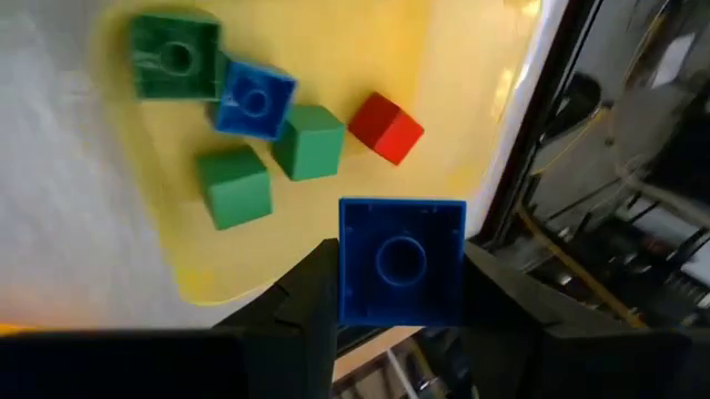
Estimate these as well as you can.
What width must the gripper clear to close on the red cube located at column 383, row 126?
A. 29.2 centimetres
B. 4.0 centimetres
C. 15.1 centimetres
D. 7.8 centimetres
B
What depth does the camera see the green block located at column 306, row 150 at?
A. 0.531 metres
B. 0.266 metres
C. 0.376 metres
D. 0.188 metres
D
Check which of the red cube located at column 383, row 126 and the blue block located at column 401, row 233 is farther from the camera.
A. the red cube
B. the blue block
A
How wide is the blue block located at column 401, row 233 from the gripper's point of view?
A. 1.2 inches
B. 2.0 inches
A
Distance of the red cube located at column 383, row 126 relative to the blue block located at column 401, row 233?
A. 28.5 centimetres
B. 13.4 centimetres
B
